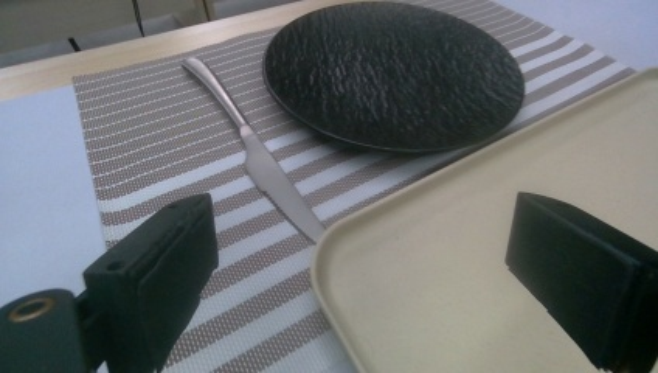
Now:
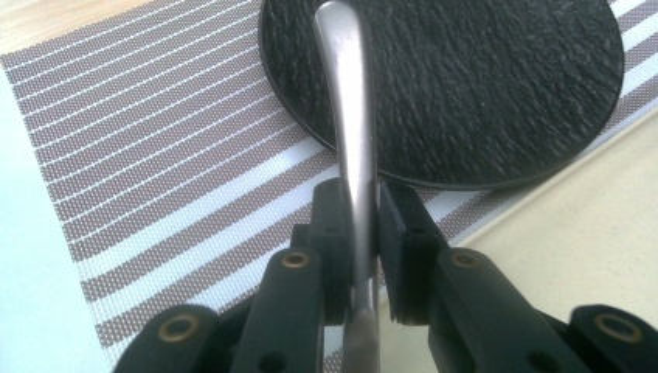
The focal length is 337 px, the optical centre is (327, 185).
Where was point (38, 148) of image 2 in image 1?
[86, 130]
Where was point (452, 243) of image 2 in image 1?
[400, 195]
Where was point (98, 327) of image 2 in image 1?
[107, 245]
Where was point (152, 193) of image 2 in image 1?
[168, 161]
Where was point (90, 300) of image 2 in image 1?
[105, 224]
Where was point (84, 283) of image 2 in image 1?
[103, 214]
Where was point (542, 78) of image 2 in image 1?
[469, 97]
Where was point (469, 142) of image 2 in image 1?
[413, 131]
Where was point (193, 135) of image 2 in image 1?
[205, 127]
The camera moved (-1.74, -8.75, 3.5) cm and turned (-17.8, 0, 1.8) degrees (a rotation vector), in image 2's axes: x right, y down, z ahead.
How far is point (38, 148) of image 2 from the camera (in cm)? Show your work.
In image 1: (86, 130)
Lens distortion: small
Corrected for the turn = (86, 130) rotated by (17.8, 0, -1.8) degrees = (57, 22)
Disparity in y = 22 - 148 = -126 px
Pixels from centre = 22 - 185 = -163 px
Depth = (focal length * move down - pixels from centre * move ahead) / disparity = (337 * (-8.75) - (-163) * 3.5) / (-126) = (-2948.75 - (-570.5)) / (-126) = -2378.25 / (-126) = 18.9 cm
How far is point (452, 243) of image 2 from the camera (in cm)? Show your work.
In image 1: (400, 195)
Lens distortion: small
Corrected for the turn = (400, 195) rotated by (17.8, 0, -1.8) degrees = (402, 85)
Disparity in y = 85 - 243 = -158 px
Pixels from centre = 85 - 185 = -100 px
Depth = (focal length * move down - pixels from centre * move ahead) / disparity = (337 * (-8.75) - (-100) * 3.5) / (-158) = (-2948.75 - (-350)) / (-158) = -2598.75 / (-158) = 16.4 cm
